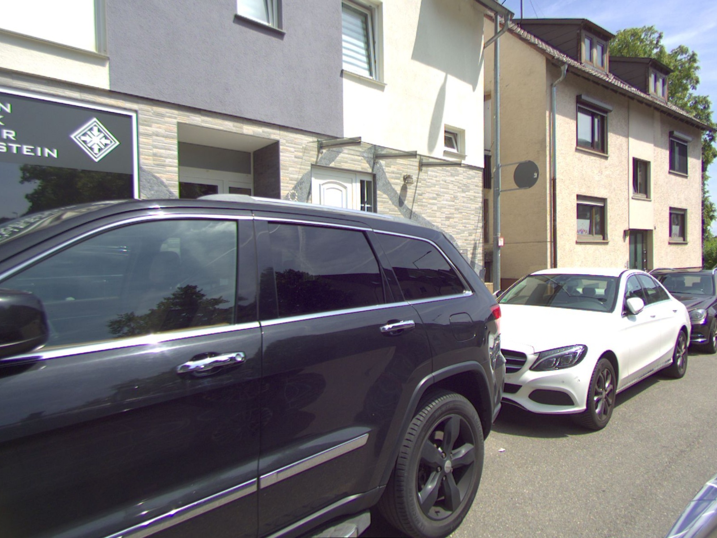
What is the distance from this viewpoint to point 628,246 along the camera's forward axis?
15.2 m

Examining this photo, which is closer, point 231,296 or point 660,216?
point 231,296

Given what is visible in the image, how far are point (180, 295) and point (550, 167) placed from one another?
11.7 metres

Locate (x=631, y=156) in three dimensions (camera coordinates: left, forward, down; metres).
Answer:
(-9.44, 15.26, -3.75)

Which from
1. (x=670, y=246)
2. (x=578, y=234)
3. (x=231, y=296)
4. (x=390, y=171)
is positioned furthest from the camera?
(x=670, y=246)

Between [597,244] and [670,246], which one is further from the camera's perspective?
[670,246]

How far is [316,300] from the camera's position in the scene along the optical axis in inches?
120

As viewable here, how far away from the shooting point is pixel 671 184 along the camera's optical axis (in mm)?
17393

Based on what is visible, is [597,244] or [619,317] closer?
[619,317]

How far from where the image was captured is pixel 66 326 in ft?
8.62

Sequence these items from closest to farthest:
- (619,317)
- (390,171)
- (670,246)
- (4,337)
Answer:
(4,337) < (619,317) < (390,171) < (670,246)

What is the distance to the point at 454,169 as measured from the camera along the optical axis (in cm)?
946

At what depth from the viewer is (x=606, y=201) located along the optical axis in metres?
14.4

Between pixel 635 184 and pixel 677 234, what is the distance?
4879 mm

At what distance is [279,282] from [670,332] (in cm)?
561

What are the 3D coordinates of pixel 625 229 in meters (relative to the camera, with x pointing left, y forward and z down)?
(-9.14, 15.09, -1.28)

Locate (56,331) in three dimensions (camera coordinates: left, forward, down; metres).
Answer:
(1.80, 2.67, 0.36)

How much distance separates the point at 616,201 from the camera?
14.7m

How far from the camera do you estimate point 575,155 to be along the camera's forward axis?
515 inches

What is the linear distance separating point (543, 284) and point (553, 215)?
22.5 feet

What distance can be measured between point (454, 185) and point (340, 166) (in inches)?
121

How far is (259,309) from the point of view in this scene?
134 inches

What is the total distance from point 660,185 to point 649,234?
1862 millimetres
